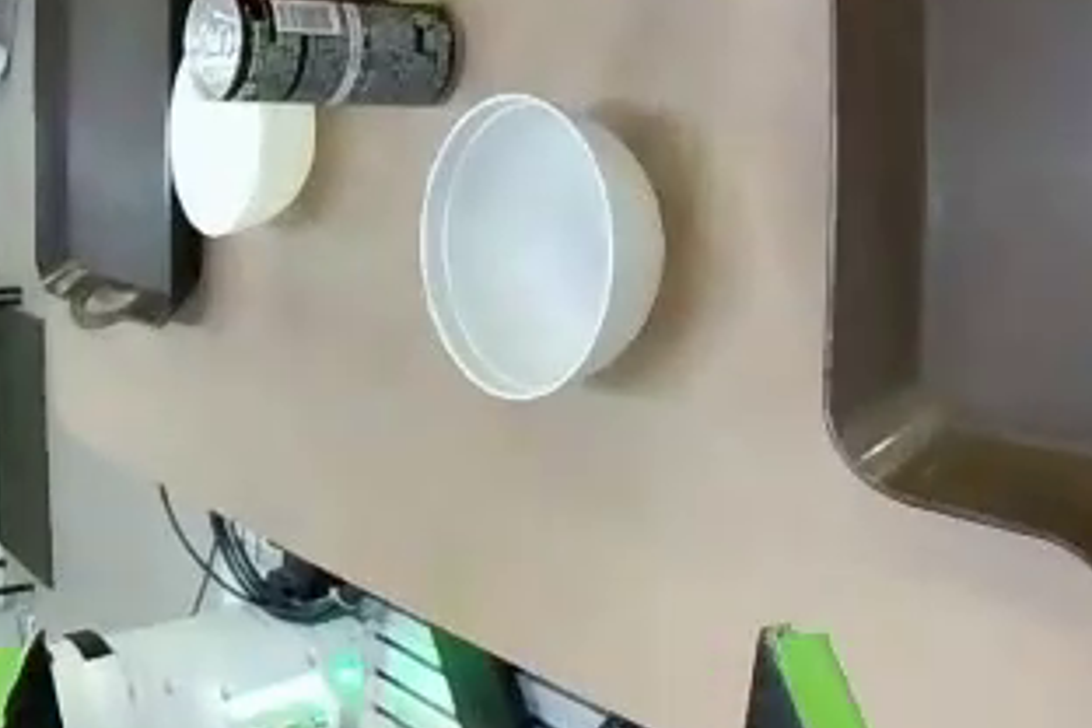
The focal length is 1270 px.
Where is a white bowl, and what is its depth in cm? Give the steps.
Location: (537, 232)
Endpoints: (542, 99), (542, 397)
Span in the image = 397 − 99 = 298 px
Real span ≈ 11.3 cm
Distance = focal length × real span ÷ span in the image = 1270 × 11.3 ÷ 298 = 48.2 cm
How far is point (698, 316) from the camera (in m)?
0.450
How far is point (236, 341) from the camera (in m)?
0.772
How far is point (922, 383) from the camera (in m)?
0.367
